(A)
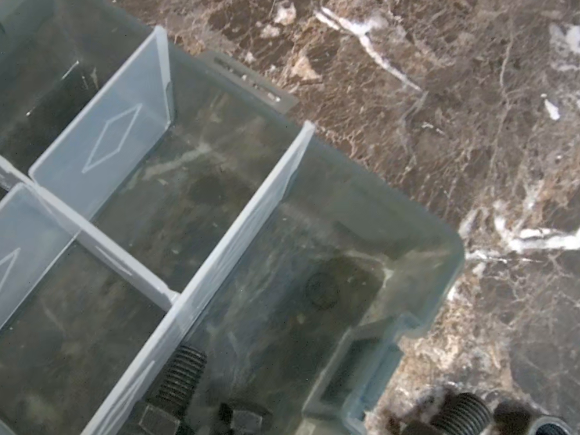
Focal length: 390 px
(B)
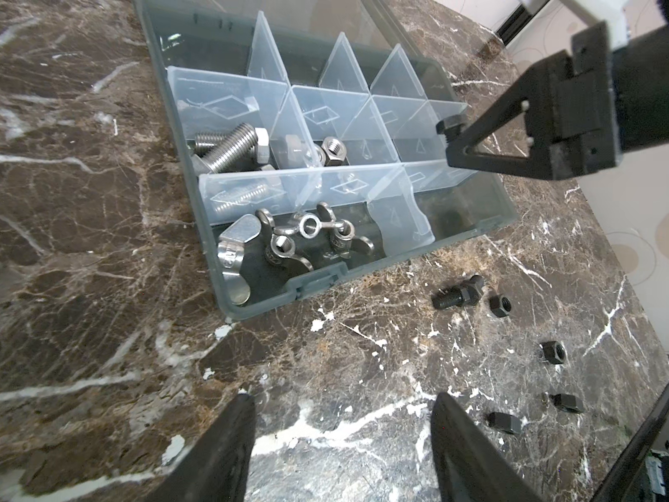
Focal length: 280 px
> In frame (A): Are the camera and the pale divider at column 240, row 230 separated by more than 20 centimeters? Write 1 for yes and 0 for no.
0
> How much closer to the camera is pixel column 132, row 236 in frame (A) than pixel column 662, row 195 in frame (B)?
32.4 centimeters
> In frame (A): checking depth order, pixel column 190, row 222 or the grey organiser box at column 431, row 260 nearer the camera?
the grey organiser box at column 431, row 260
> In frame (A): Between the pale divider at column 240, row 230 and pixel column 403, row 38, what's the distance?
16.5 centimeters
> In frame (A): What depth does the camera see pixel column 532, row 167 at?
22.3 centimeters
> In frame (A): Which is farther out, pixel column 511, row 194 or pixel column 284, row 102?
pixel column 511, row 194
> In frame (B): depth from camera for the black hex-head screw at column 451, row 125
22.3 centimeters
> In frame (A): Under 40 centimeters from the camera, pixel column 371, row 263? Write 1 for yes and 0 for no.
1
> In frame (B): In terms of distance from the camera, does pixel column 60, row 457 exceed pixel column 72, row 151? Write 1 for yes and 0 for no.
0
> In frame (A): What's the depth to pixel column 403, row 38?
23.9 centimeters
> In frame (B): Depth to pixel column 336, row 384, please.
19.7 centimeters
